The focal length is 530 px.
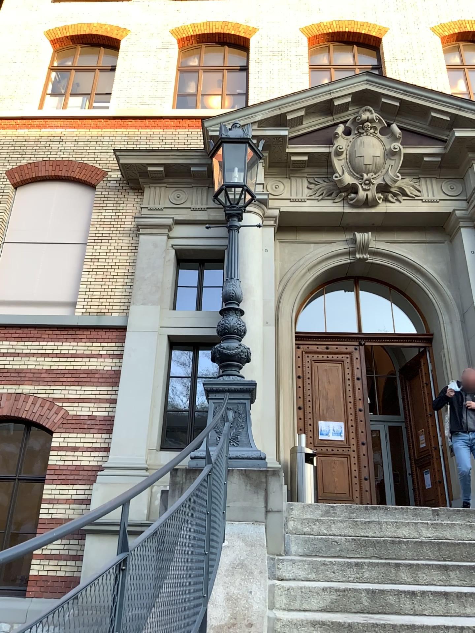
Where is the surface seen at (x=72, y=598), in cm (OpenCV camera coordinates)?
(-48, 84, 153)

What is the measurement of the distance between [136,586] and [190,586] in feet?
2.09

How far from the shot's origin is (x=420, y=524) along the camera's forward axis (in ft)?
13.8

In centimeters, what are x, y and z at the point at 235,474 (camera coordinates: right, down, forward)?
(-1, 126, 402)

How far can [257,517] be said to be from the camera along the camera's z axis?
12.8ft

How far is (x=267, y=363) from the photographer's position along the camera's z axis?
486 cm

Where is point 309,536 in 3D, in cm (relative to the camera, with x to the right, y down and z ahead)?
(54, 169, 392)

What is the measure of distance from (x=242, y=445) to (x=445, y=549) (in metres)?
1.68

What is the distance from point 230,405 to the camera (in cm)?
444

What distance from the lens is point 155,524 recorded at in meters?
2.08

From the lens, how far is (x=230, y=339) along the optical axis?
4.77 m

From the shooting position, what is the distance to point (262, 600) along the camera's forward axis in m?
3.01

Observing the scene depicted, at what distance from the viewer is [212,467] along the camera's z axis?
2818 mm

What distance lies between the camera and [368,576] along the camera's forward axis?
3363 millimetres
